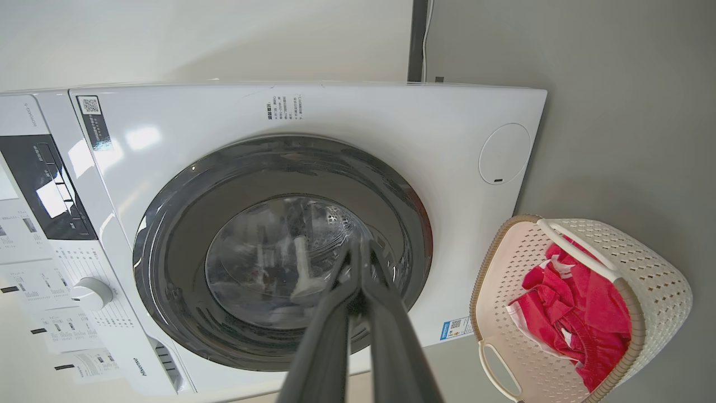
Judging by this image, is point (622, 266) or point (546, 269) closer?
point (622, 266)

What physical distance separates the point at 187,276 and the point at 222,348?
16.1 cm

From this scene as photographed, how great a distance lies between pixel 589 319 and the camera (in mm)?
388

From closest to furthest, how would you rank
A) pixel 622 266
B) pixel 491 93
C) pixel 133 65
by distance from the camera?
pixel 622 266 < pixel 491 93 < pixel 133 65

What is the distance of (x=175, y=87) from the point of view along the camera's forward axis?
335 mm

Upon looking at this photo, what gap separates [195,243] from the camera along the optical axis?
40.9 centimetres

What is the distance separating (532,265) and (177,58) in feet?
3.02

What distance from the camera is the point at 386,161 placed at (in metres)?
0.44

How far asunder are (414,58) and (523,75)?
0.37m

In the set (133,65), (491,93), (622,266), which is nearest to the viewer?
(622,266)

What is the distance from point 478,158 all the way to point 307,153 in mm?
304

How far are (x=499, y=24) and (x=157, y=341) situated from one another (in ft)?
3.11

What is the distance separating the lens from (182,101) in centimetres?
34.3

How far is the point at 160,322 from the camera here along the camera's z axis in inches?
17.24

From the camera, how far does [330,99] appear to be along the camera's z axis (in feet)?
1.25

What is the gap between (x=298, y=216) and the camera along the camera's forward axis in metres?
0.49

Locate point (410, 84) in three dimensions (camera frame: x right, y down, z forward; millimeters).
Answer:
(78, -206, 410)

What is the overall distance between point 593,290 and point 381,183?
0.33m

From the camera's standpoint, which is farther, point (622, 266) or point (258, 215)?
point (258, 215)

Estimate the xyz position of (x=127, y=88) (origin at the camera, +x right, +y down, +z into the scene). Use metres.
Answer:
(-0.273, -0.163, 0.324)

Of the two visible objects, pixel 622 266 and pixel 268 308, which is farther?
pixel 268 308

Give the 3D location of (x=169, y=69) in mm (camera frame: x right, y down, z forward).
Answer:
(-466, -386, 681)

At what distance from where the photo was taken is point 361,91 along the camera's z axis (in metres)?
0.39
